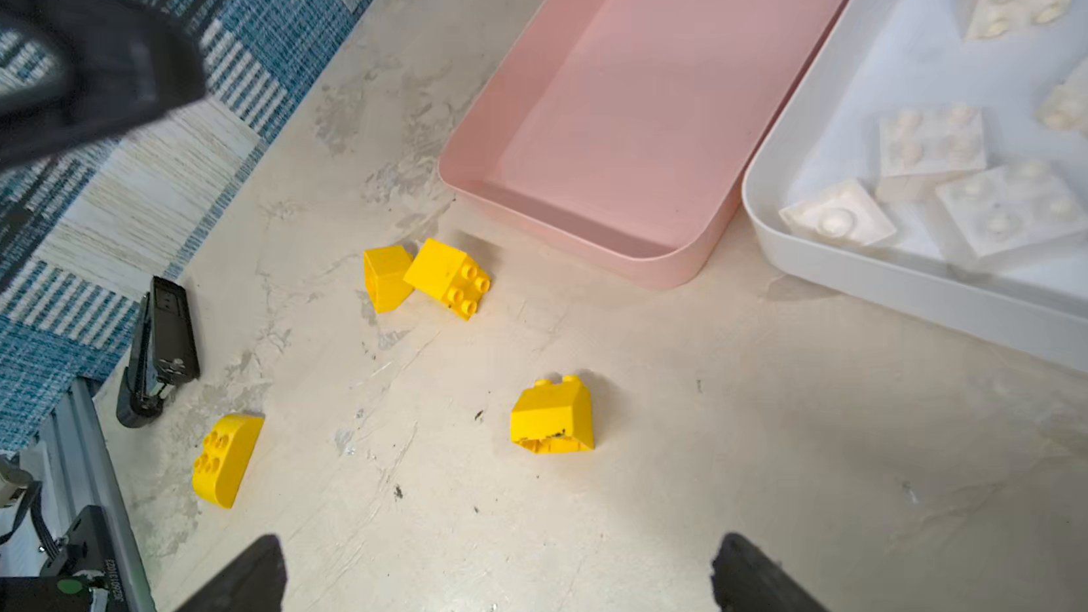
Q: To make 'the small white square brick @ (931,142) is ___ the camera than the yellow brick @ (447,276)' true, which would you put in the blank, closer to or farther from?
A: closer to
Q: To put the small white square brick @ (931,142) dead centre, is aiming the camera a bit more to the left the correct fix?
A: no
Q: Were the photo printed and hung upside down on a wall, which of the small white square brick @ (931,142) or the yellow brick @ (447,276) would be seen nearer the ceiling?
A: the yellow brick
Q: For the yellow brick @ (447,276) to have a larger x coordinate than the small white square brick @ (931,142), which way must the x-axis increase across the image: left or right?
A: left
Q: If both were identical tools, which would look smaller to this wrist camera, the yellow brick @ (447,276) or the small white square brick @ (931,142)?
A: the yellow brick
